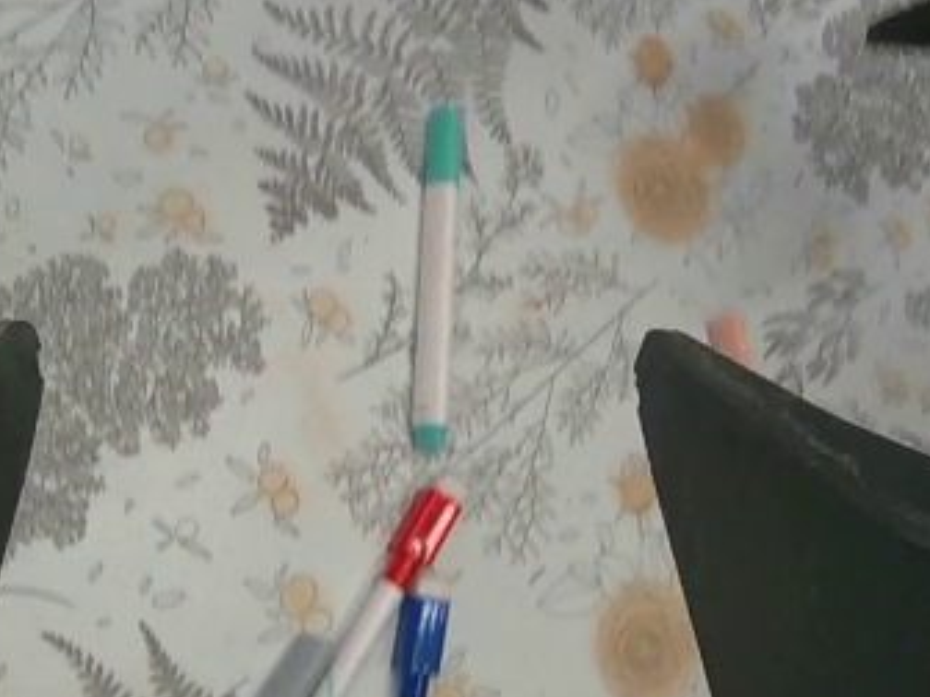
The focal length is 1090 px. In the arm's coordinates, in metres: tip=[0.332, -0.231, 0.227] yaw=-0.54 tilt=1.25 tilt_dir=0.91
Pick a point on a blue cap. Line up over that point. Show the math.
Blue cap: pixel (419, 640)
Going straight down, the gripper lands at: (108, 492)
Offset right in the picture ≈ 0.097 m
Offset up in the picture ≈ -0.042 m
Picture right, in the arm's axes = (cos(yaw), sin(yaw)) = (cos(-0.54), sin(-0.54)) = (0.858, -0.514)
Picture up, in the arm's axes = (-sin(yaw), cos(yaw)) = (0.514, 0.858)
Move = offset right × picture right + offset up × picture up = 0.097 × (0.858, -0.514) + (-0.042) × (0.514, 0.858) = (0.062, -0.086) m
Goal = tip + move = (0.332, -0.231) + (0.062, -0.086) = (0.394, -0.317) m
Length of the move = √(0.062² + (-0.086)²) = 0.106 m
Already lined up (within 0.02 m)? 0.106 ≥ 0.02, so no
